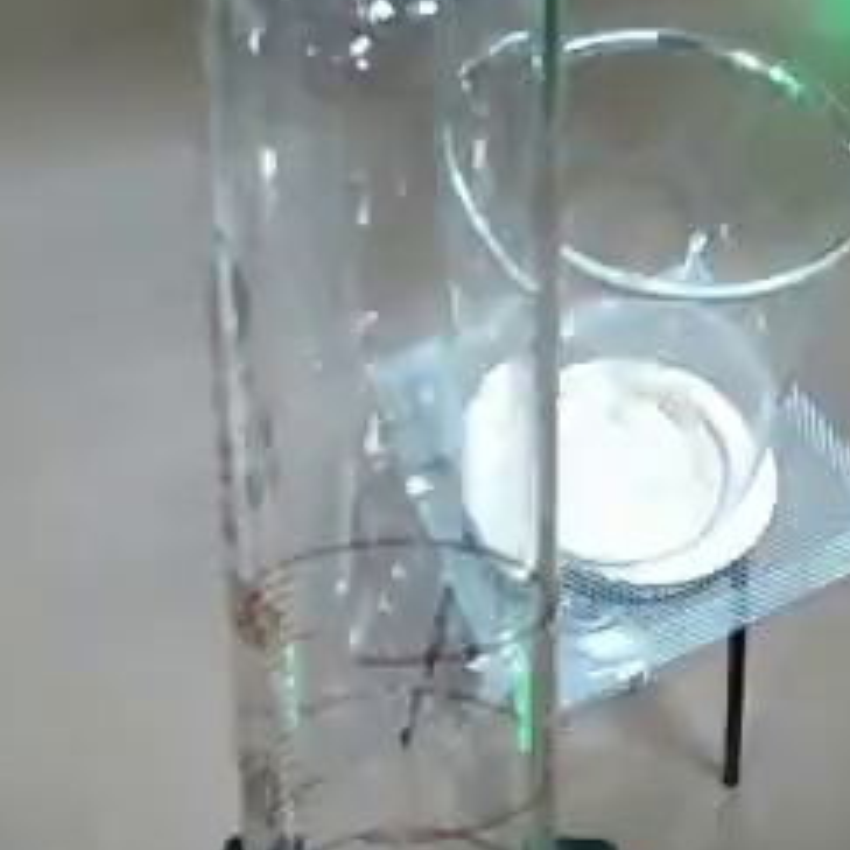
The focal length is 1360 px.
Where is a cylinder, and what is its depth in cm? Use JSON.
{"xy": [386, 201], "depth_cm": 10.9}
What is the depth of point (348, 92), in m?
0.106
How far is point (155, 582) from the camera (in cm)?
52.0
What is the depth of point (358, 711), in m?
0.121
